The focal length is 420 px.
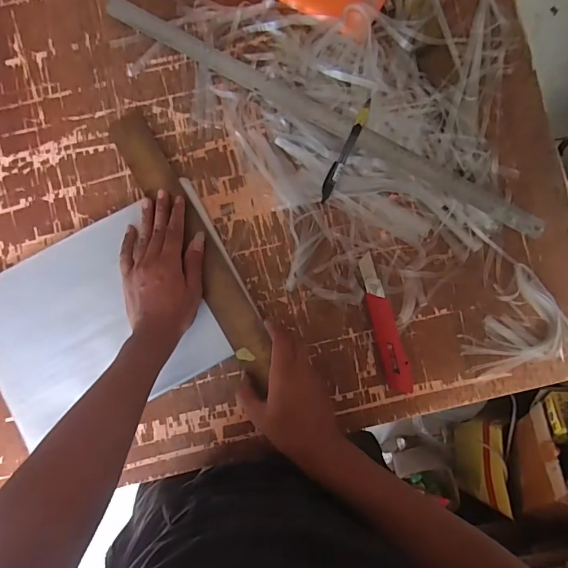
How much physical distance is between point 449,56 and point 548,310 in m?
0.35

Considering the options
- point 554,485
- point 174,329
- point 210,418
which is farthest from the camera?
point 554,485

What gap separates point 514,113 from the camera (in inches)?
21.81

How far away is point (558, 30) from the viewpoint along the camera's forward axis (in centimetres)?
106.5

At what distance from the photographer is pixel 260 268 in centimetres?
54.7

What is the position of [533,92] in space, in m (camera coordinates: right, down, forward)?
(0.332, -0.254, 0.559)

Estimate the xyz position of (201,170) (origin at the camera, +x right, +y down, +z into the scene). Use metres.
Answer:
(-0.109, -0.150, 0.555)

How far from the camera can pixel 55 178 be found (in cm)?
55.8

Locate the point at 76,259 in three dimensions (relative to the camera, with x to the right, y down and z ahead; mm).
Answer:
(-263, -31, 534)

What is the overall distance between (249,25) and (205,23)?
0.06m

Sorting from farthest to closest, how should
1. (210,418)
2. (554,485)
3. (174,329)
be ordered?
(554,485)
(210,418)
(174,329)

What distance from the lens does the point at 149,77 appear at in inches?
22.18

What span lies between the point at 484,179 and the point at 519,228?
7.5cm

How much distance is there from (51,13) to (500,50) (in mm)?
603

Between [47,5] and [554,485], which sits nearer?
[47,5]

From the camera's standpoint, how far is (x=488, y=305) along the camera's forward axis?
0.54m

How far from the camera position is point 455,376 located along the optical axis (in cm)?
54.1

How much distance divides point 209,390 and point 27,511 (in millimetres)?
237

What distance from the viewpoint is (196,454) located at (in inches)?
21.31

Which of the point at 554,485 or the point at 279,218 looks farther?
the point at 554,485

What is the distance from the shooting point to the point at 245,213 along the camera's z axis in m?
0.55

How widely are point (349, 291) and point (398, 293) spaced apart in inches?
2.41

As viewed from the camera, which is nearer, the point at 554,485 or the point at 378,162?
the point at 378,162
